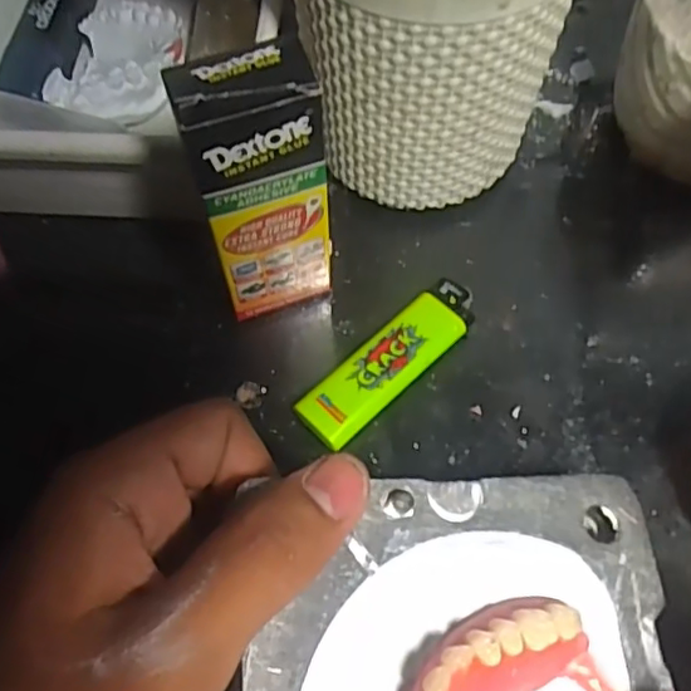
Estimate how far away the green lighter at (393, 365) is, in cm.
25.7
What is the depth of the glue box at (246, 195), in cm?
23.0
